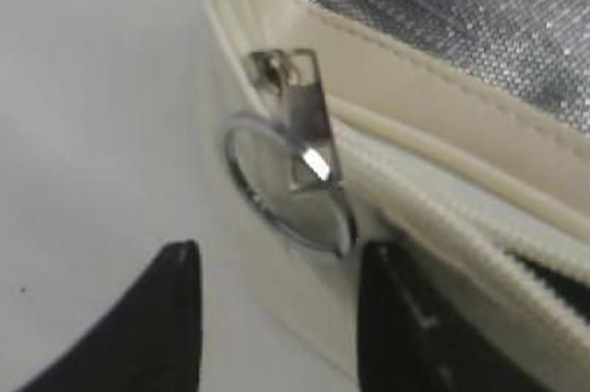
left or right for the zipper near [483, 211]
To reach the zipper near [483, 211], the hand has to go right.
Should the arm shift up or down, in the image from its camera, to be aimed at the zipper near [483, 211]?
In my own camera frame, to point at the zipper near [483, 211] I have to go up.
